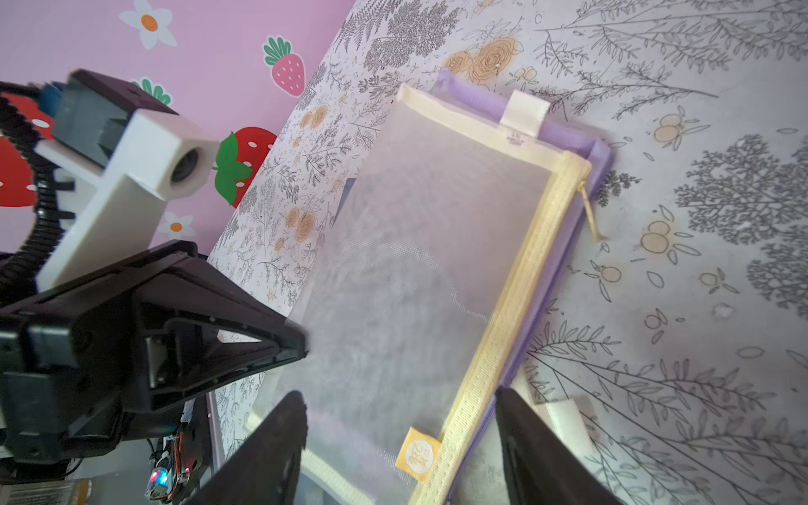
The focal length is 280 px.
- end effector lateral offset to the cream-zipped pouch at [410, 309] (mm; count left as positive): -6
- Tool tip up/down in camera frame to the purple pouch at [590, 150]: up
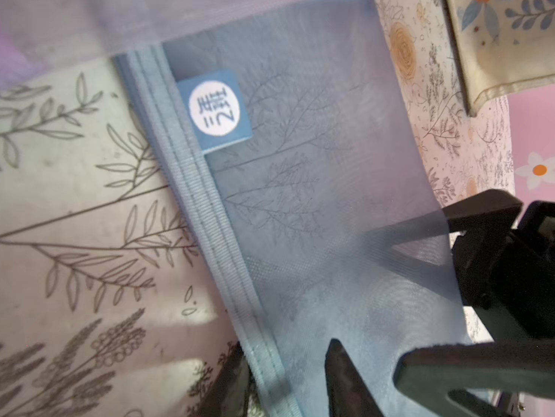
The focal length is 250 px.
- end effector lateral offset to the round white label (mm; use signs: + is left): +26
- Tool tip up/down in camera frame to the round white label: up
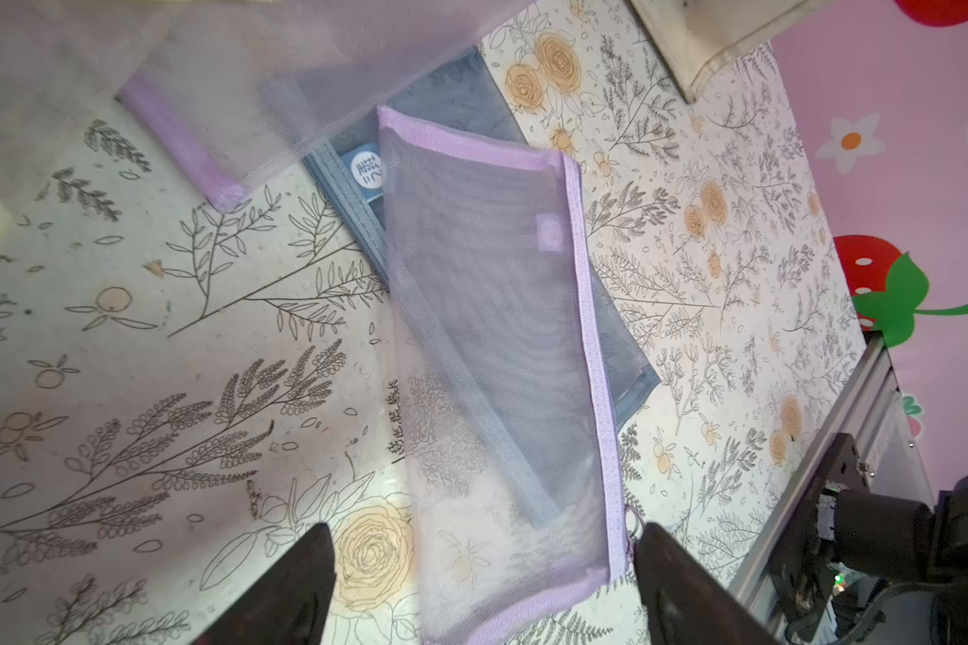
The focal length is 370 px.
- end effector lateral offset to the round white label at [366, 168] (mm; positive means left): +57
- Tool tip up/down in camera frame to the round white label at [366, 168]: up
